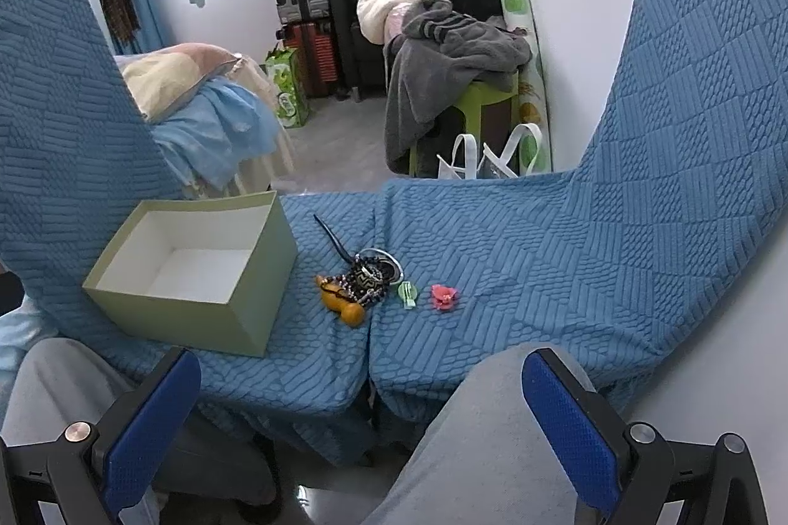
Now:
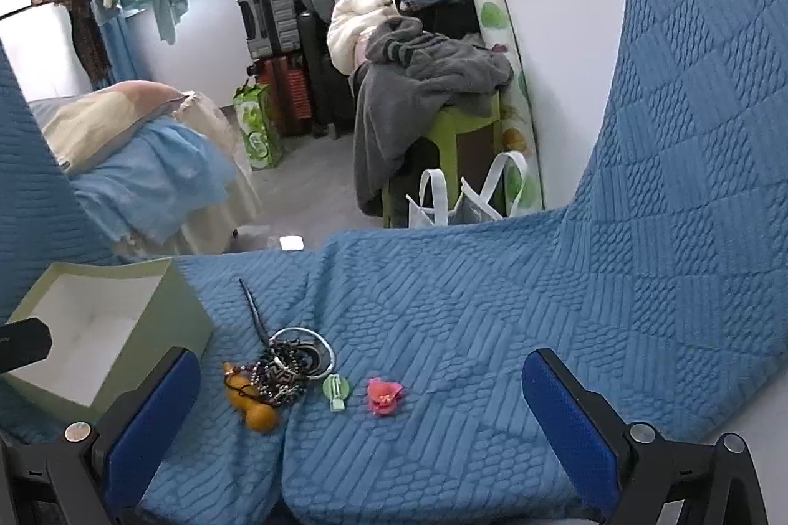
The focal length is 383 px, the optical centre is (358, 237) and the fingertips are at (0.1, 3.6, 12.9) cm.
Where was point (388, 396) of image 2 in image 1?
[448, 296]
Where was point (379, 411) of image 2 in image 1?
[442, 307]
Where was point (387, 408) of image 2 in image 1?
[447, 305]
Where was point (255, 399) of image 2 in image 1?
[347, 300]
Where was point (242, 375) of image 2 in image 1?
[334, 283]
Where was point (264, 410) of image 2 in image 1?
[355, 308]
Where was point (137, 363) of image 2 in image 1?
[256, 271]
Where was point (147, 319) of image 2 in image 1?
[264, 237]
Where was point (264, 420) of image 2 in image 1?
[355, 315]
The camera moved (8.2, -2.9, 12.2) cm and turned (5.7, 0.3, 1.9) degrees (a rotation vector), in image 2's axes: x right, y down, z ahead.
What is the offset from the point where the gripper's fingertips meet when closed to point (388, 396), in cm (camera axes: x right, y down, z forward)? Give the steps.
In image 1: (448, 296)
Lens distortion: too large to triangulate
Estimated depth ≈ 30.9 cm
Right of the camera ≈ 2.6 cm
Down from the camera ≈ 13.7 cm
Offset = (right, down, depth) - fingertips = (2.6, 13.7, 30.9) - (0.1, 3.6, 12.9) = (2.5, 10.1, 18.0) cm
If I closed now, would that point be between the fingertips? no
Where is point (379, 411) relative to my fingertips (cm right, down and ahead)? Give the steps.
In image 1: (442, 307)
Lens distortion: too large to triangulate
Estimated depth ≈ 30.6 cm
Right of the camera ≈ 1.9 cm
Down from the camera ≈ 15.1 cm
Offset = (right, down, depth) - fingertips = (1.9, 15.1, 30.6) - (0.1, 3.6, 12.9) = (1.8, 11.5, 17.7) cm
If I closed now, would that point be between the fingertips? no
